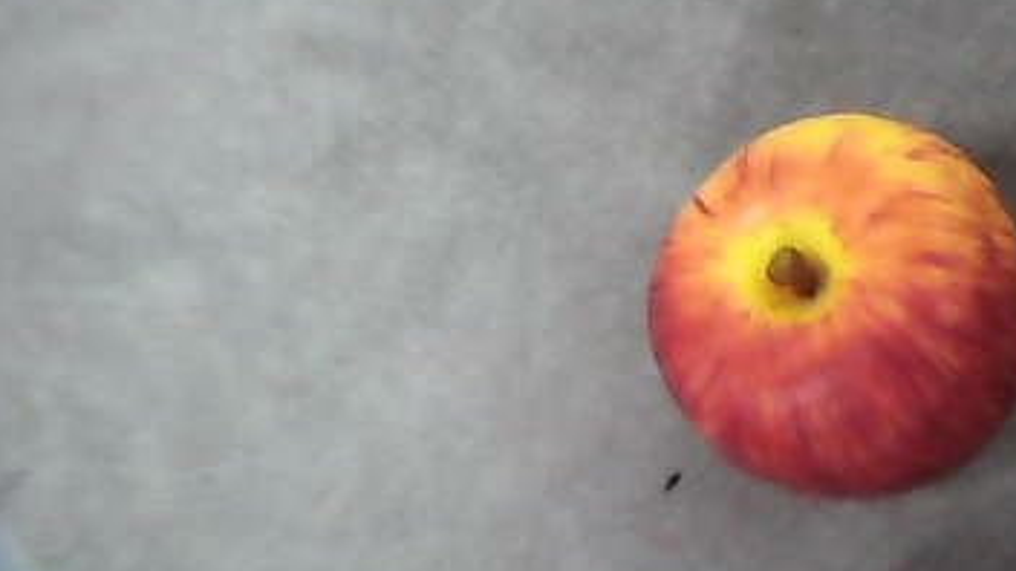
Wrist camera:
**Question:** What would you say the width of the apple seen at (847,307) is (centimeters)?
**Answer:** 6.8 centimeters

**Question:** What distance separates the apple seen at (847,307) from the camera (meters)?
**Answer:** 0.222 meters

